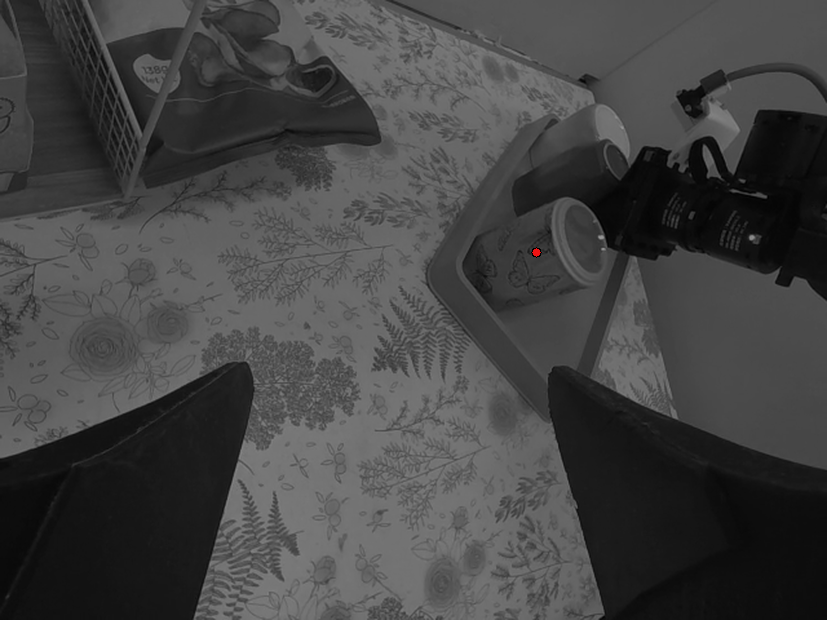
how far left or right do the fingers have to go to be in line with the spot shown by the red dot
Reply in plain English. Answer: Something like 4.6 inches to the right.
